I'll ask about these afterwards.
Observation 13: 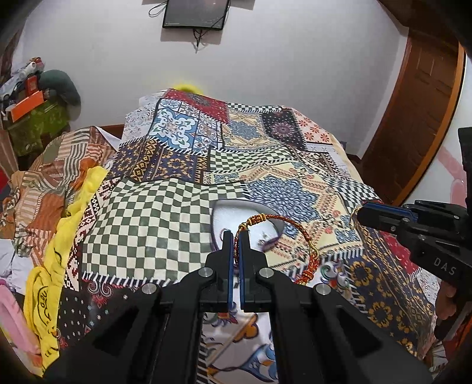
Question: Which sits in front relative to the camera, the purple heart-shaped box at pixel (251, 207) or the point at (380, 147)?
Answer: The purple heart-shaped box at pixel (251, 207)

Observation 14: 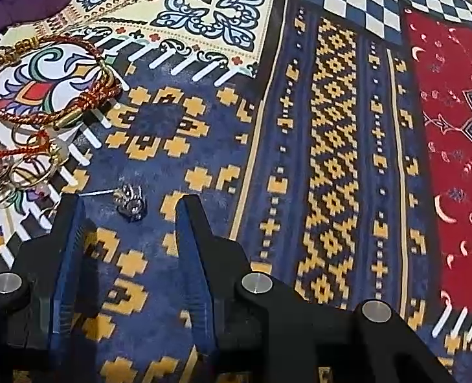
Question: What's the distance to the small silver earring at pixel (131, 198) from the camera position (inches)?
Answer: 5.3in

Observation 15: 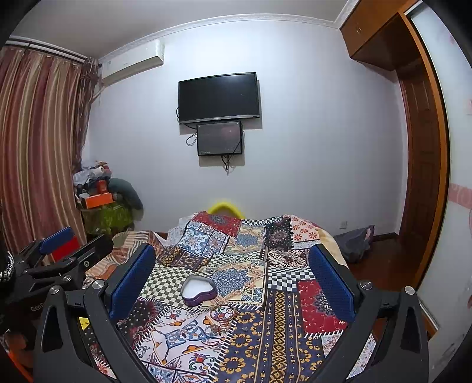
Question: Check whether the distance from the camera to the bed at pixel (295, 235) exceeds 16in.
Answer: Yep

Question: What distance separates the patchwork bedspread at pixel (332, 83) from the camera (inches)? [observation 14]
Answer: 7.8in

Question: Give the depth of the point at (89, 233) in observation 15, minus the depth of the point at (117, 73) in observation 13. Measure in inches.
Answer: 23.0in

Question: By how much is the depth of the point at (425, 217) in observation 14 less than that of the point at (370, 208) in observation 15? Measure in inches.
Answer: 53.8in

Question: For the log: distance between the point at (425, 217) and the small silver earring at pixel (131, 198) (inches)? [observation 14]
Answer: 4.9in

